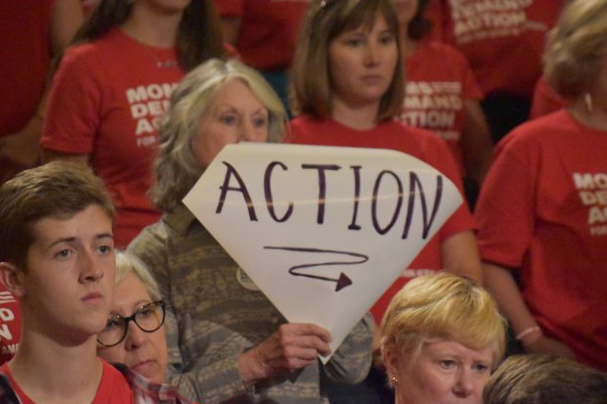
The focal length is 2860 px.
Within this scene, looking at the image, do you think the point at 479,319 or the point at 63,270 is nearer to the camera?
the point at 63,270

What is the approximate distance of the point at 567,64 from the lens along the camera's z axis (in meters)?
9.08

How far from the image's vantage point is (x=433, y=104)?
33.3 ft

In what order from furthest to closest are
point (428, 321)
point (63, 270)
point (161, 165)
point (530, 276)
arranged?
point (530, 276), point (161, 165), point (428, 321), point (63, 270)

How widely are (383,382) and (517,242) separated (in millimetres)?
1318

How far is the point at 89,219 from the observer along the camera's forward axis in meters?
5.33

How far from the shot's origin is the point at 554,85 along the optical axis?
9.21 metres

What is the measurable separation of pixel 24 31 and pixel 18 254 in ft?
13.4

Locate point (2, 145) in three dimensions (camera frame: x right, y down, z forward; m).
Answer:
(-0.95, -0.18, 8.98)

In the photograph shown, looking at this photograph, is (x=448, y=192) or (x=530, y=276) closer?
(x=448, y=192)

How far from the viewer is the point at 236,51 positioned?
9665 millimetres

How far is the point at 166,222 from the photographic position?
732 cm

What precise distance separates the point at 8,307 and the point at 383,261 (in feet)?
2.99

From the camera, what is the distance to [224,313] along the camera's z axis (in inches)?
278

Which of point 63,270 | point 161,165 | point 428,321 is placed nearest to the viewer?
point 63,270

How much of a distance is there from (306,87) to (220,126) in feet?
4.09

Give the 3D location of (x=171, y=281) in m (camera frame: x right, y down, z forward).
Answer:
(-0.33, 0.20, 7.13)

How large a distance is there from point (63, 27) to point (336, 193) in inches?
110

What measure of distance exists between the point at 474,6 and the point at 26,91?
2249mm

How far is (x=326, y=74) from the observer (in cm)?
874

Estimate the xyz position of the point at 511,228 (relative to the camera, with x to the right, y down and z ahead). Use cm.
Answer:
(65, 8, 894)

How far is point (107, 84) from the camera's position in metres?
8.69
